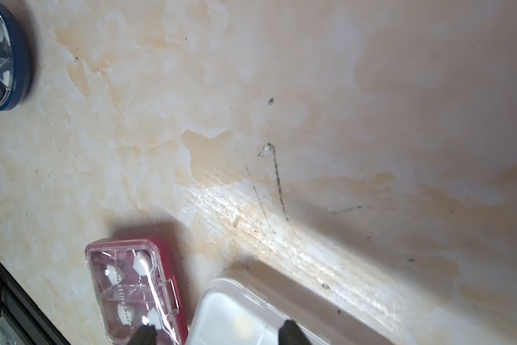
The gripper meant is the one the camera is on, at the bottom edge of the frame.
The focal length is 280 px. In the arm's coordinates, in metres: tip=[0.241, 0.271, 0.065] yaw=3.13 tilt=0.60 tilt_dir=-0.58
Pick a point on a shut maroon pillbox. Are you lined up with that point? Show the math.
Shut maroon pillbox: at (129, 290)
Going straight down, the gripper lands at: (276, 274)
Gap right in the picture ≈ -0.087 m
Gap up in the picture ≈ -0.024 m
Picture right, in the arm's axes = (cos(yaw), sin(yaw)) = (cos(3.13), sin(3.13)) = (-1.000, 0.012)
Picture up, in the arm's axes = (-sin(yaw), cos(yaw)) = (-0.012, -1.000)
Move = gap right · picture right + gap up · picture up = -0.087 · (-1.000, 0.012) + (-0.024) · (-0.012, -1.000) = (0.087, 0.023) m
New position = tip + move = (0.241, 0.271) + (0.087, 0.023) = (0.328, 0.294) m
Distance to move = √(0.087² + 0.023²) = 0.090 m
Lined up (within 0.02 m)? 0.090 ≥ 0.02, so no
